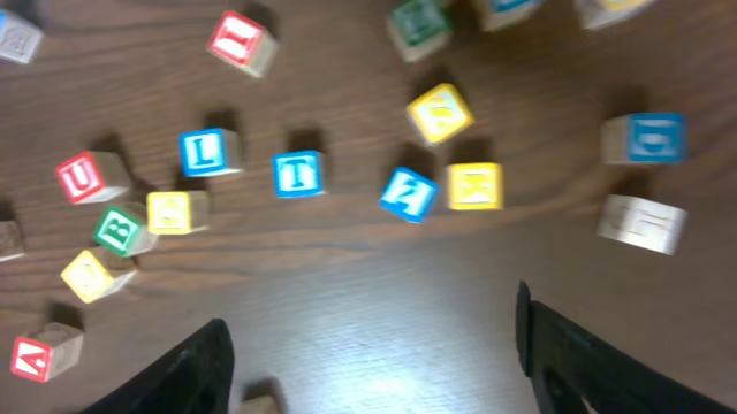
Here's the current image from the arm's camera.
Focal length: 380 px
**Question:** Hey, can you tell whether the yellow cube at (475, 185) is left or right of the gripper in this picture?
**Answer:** right

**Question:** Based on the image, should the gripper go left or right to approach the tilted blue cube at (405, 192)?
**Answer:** right

